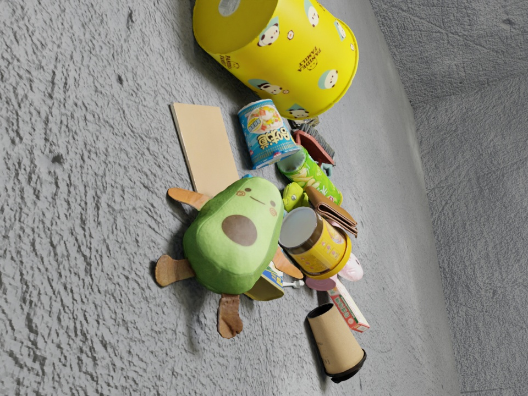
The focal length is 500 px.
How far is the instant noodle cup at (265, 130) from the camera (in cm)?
94.4
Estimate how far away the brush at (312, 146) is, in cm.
122.1
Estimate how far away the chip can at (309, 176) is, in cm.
113.3
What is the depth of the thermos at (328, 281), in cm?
110.4
